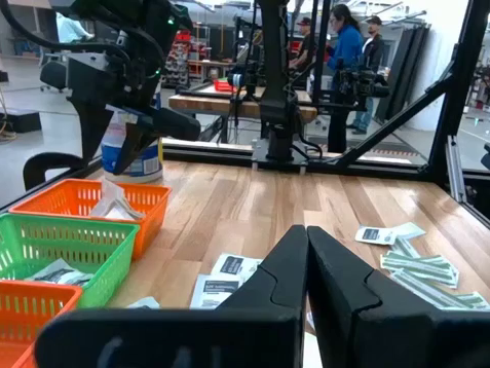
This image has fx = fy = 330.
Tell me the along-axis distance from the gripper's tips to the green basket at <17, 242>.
Approx. 8.9 inches.

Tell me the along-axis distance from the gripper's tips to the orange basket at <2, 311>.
Approx. 4.6 inches.

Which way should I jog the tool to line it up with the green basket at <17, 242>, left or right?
Left for the green basket at <17, 242>.

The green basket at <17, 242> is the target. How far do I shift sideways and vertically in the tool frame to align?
It's 11.9 inches left and 4.9 inches down.

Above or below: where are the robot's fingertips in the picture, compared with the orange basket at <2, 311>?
In the picture, the robot's fingertips are above the orange basket at <2, 311>.

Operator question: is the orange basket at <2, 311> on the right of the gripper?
no

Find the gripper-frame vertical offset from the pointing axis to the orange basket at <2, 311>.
Move 5.0 inches down.

